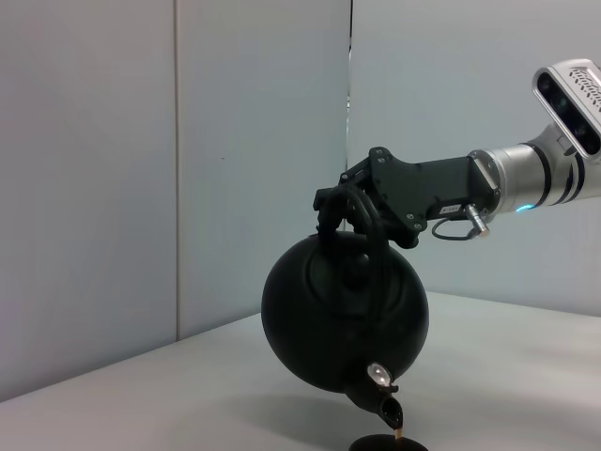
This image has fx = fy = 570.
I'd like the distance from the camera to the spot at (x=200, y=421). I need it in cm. The depth is 45.9 centimetres.
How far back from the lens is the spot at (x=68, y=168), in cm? I'd estimate 52.7 centimetres.
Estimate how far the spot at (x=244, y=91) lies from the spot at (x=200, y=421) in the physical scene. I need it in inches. My estimate is 16.7 inches.
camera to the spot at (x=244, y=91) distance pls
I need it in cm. Estimated at 72.8 centimetres.
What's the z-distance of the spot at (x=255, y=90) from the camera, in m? The camera is 0.746 metres from the spot at (x=255, y=90).
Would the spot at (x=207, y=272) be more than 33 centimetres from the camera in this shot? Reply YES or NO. YES.
